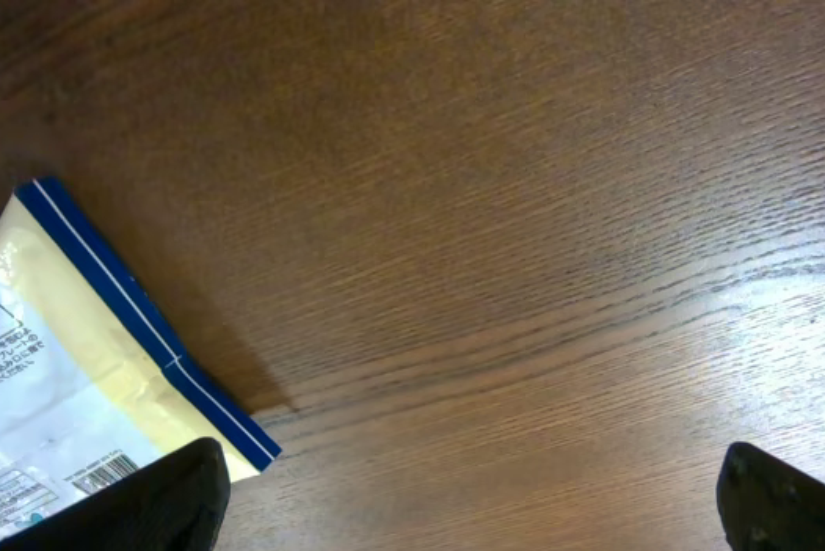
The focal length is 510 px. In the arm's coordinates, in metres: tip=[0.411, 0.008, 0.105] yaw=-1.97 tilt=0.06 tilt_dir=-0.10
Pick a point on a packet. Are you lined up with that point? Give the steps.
Packet: pixel (96, 397)
Where the gripper would land: (477, 265)
Error right in the image ≈ -0.155 m
Error up in the image ≈ -0.054 m
Image right, in the arm's axes = (cos(yaw), sin(yaw)) = (cos(-1.97), sin(-1.97)) = (-0.389, -0.921)
Image up, in the arm's axes = (-sin(yaw), cos(yaw)) = (0.921, -0.389)
Move = error right × image right + error up × image up = -0.155 × (-0.389, -0.921) + (-0.054) × (0.921, -0.389) = (0.011, 0.164) m
New position = tip + move = (0.411, 0.008) + (0.011, 0.164) = (0.422, 0.172) m
Distance to move = √(0.011² + 0.164²) = 0.164 m
Lined up (within 0.02 m)? 0.164 ≥ 0.02, so no
